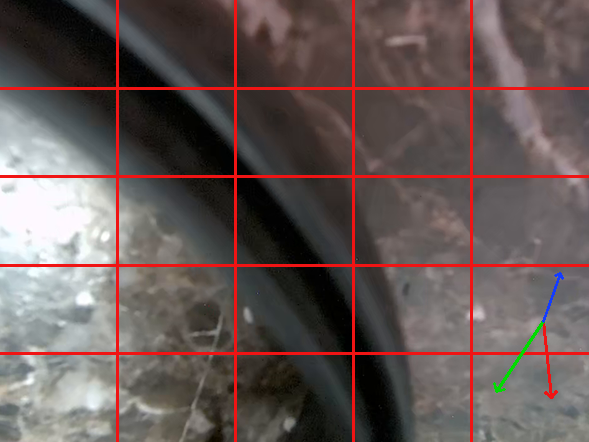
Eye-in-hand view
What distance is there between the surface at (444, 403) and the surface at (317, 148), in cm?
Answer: 6.6
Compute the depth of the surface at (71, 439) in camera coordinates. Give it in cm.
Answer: 8.2
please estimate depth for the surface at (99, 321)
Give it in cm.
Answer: 7.0
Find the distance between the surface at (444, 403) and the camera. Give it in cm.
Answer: 9.5
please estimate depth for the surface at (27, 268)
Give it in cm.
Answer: 6.3
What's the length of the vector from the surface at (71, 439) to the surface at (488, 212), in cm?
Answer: 9.0
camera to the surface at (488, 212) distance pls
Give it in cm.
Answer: 7.2
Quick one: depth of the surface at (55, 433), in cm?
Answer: 8.1
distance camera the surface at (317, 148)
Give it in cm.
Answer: 6.1
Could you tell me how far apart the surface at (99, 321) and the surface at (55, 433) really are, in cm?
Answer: 3.0
